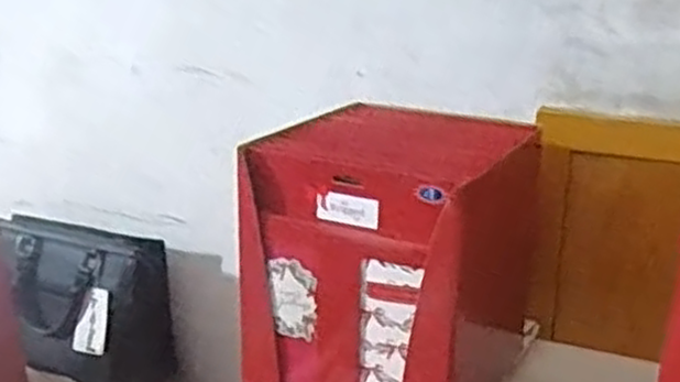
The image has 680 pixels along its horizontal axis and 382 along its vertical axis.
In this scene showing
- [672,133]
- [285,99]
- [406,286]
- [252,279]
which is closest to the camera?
[406,286]

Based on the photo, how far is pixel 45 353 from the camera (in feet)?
3.60

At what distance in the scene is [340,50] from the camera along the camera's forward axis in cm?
104.1

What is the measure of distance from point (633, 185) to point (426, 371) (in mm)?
362

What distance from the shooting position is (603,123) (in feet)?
2.90

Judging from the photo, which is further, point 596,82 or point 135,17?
point 135,17

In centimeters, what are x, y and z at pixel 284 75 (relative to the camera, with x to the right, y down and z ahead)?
(-7.0, -14.7, 107.6)

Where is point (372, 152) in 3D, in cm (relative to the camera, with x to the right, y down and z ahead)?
(2.8, -3.3, 71.9)

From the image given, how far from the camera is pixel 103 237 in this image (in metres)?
1.12

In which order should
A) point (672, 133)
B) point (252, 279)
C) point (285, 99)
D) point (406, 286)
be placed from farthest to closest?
point (285, 99)
point (672, 133)
point (252, 279)
point (406, 286)

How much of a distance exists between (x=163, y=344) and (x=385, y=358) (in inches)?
20.65

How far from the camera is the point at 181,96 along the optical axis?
1.15 metres

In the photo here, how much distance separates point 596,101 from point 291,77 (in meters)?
0.39

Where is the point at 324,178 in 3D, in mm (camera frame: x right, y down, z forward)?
(-13, -10, 687)

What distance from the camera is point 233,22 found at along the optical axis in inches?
42.92

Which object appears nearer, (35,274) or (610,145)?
(610,145)

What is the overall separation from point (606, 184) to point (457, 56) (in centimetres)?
22.5

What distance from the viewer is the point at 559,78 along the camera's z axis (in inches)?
36.05

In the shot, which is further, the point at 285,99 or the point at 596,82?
the point at 285,99

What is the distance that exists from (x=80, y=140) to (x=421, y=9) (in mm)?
561

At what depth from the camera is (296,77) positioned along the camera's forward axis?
42.14 inches

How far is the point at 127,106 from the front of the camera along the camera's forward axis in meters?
1.20

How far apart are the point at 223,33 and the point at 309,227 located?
19.23 inches
